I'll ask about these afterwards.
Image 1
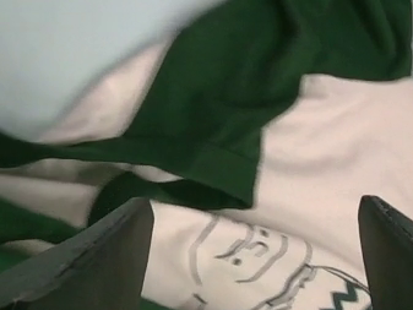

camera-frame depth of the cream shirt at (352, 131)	39 cm.
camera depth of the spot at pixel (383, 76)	40 cm.
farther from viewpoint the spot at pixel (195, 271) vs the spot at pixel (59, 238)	The spot at pixel (195, 271).
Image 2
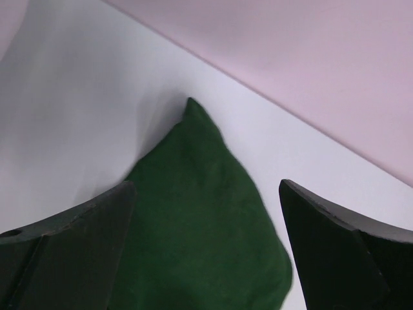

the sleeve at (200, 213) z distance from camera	23 cm.
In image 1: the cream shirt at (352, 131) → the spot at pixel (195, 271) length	18 cm.
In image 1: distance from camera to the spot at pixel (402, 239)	10 cm.
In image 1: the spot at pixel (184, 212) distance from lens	29 cm.
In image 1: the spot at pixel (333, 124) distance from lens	38 cm.
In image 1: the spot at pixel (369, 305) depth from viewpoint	38 cm.
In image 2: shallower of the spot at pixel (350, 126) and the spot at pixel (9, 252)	The spot at pixel (9, 252).
